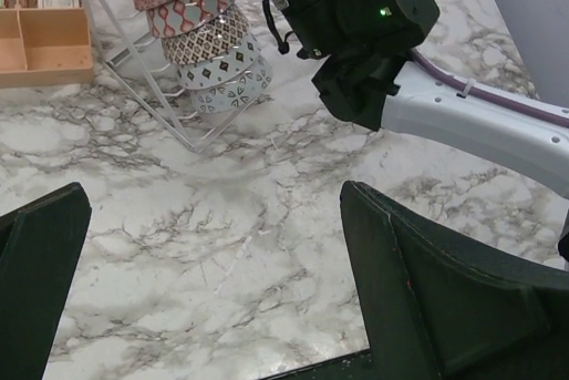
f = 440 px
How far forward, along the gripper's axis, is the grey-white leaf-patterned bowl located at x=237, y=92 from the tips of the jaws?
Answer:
Still 30 cm.
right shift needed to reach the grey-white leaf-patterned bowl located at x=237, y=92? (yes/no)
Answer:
yes
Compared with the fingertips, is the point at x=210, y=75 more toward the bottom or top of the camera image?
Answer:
The point at x=210, y=75 is nearer the top of the camera image than the fingertips.
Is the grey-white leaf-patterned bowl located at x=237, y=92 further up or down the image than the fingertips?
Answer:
In the image, the grey-white leaf-patterned bowl located at x=237, y=92 appears further up.
